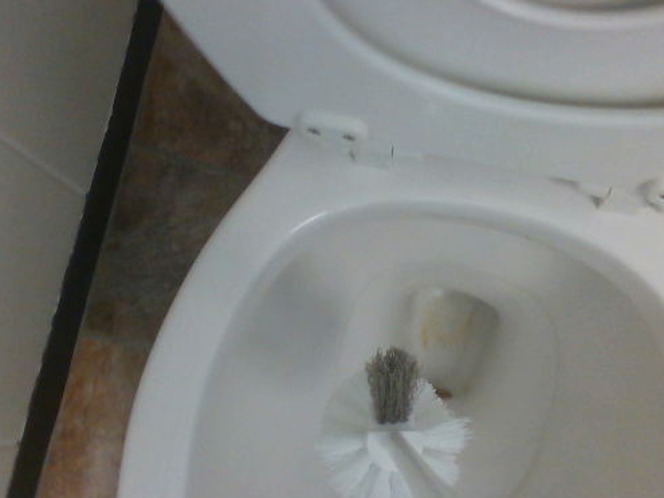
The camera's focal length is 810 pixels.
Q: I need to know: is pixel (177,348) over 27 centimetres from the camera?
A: Yes.
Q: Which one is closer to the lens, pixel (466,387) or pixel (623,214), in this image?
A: Pixel (623,214).
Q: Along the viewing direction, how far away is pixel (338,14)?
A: ~31.7 centimetres.
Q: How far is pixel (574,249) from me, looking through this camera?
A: ~46.0 centimetres.
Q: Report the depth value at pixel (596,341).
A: ~52.9 centimetres.
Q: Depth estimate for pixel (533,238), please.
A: ~47.0 centimetres.
